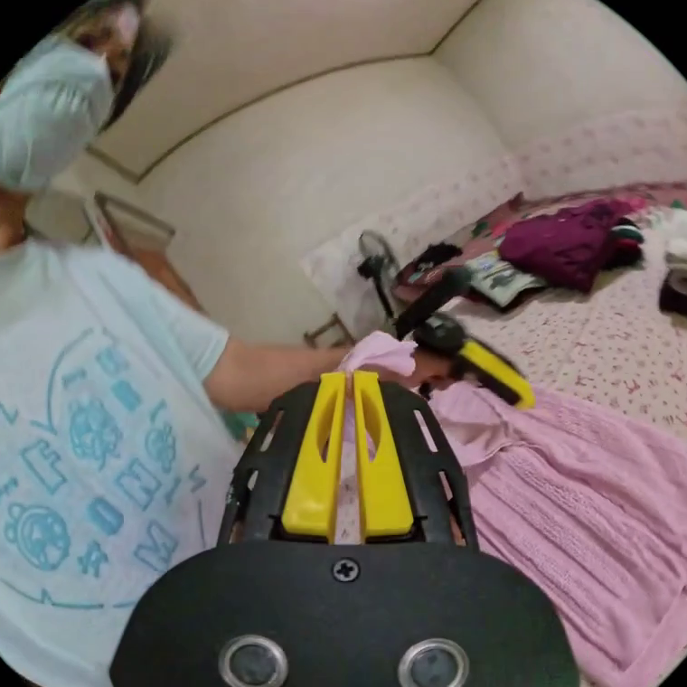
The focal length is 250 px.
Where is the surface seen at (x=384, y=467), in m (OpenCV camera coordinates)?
(0.012, 0.037, 0.069)

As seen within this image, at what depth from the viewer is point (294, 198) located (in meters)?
2.021

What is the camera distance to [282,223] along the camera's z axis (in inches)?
80.35

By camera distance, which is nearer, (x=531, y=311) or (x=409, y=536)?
(x=409, y=536)

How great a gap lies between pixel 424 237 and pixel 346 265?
0.810 metres

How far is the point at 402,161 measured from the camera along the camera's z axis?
2097 millimetres

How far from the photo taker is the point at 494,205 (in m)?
2.305

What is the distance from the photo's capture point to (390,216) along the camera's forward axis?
217.7cm

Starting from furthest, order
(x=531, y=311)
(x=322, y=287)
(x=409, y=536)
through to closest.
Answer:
(x=322, y=287)
(x=531, y=311)
(x=409, y=536)

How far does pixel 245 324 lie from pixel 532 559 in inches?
89.09

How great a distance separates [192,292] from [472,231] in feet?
8.986

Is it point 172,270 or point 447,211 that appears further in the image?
point 447,211

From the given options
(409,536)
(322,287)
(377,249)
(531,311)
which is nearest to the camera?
(409,536)

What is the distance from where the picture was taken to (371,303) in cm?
225.3

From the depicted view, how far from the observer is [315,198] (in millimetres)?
2048

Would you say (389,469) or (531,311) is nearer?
(389,469)

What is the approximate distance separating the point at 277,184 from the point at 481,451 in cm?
240.9

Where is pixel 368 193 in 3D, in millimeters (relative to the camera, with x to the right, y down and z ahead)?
(222, -1367, 2110)

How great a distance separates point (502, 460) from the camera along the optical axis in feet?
0.986

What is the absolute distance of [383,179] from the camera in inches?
82.99

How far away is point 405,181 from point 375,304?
1246mm

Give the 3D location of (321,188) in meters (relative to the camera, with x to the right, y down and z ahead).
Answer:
(-0.193, -1.380, 2.041)

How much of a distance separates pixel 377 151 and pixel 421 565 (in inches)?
109.22
